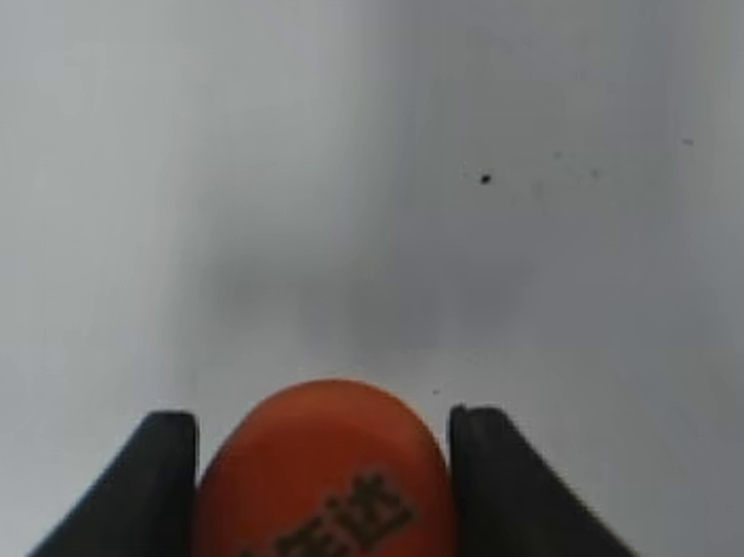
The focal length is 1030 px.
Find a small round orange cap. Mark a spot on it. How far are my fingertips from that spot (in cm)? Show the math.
Where the fingertips would meet: pixel (326, 493), depth ≈ 12.1 cm
Small round orange cap: pixel (324, 530), depth ≈ 10.4 cm
Forward = object depth - fingertip depth = 10.4 - 12.1 = -1.7 cm
Right of the fingertips ≈ 0.0 cm
Down from the fingertips ≈ 0.0 cm
Total distance = √(forward² + right² + down²) = √((-1.7)² + 0.0² + 0.0²) = 1.7 cm
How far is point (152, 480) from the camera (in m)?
0.099
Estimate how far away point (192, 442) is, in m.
0.108
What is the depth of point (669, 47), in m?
0.137
